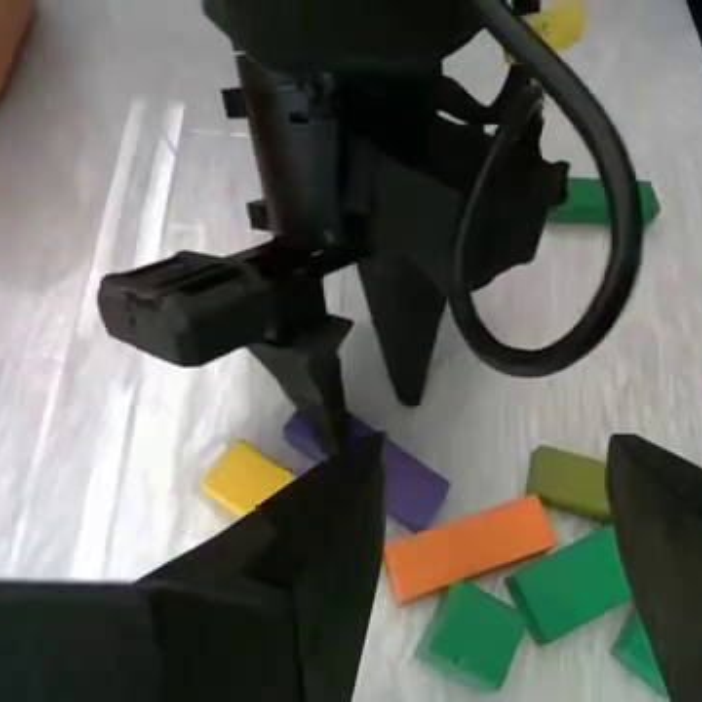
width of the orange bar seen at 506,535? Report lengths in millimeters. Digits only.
24

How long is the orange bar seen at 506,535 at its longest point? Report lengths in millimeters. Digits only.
72

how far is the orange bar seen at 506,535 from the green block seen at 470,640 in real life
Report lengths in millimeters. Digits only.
49

